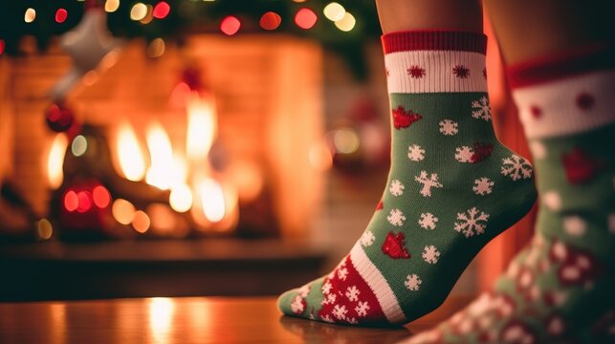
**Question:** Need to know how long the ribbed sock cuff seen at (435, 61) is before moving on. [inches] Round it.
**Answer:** about 3 in

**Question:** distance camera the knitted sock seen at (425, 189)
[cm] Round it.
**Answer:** about 101 cm

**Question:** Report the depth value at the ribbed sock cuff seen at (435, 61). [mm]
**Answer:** about 988 mm

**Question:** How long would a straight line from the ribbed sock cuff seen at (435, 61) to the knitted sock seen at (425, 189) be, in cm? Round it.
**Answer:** about 11 cm

